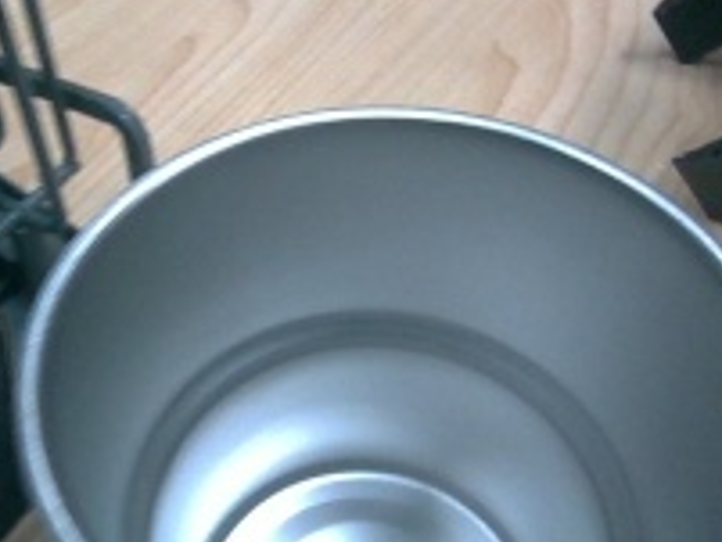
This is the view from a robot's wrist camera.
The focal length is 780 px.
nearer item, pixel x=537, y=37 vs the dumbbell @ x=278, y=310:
not visible
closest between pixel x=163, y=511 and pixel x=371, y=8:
pixel x=163, y=511
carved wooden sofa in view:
false
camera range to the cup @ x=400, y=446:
137 millimetres
